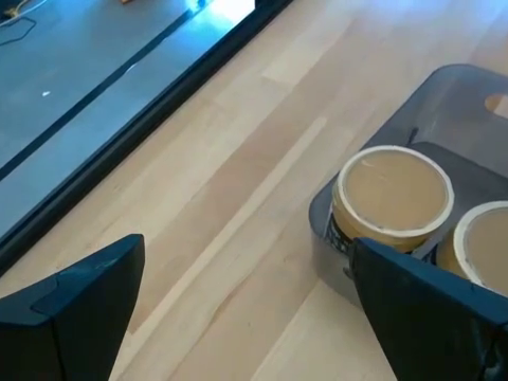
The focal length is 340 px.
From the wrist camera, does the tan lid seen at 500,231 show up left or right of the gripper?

right

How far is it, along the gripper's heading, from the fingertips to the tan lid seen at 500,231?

2 inches

